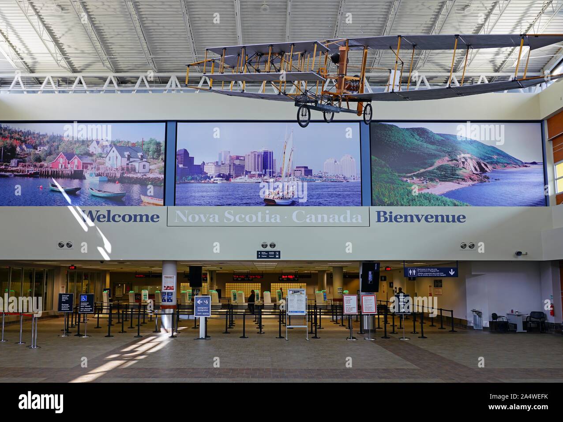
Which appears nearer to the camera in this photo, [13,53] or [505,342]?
[505,342]

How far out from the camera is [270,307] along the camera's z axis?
92.4ft

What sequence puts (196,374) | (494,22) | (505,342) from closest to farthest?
(196,374) → (505,342) → (494,22)

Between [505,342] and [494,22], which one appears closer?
[505,342]

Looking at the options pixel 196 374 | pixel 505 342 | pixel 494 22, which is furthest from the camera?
pixel 494 22

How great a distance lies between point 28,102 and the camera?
19128 millimetres

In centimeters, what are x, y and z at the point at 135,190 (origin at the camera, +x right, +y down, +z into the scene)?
(-552, -78, 1896)

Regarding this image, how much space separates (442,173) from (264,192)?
22.3 ft

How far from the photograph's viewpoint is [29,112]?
1911cm

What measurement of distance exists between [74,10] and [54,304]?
1487cm

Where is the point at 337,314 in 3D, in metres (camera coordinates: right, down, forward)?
(2.30, 4.28, 20.70)

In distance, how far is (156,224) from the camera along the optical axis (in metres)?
18.6

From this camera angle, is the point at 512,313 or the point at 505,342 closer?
the point at 505,342

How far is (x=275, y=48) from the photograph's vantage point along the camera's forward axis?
12407 mm

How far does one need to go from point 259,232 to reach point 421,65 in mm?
10018

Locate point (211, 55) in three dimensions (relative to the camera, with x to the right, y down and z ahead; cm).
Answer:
(-308, -682, 2195)

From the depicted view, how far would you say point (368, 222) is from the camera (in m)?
18.6

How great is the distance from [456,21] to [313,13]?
5258 mm

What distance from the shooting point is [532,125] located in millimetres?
19232

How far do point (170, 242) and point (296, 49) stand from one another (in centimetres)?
926

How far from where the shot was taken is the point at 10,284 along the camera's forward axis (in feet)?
71.8

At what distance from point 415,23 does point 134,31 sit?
10.6m

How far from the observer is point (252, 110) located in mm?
19160
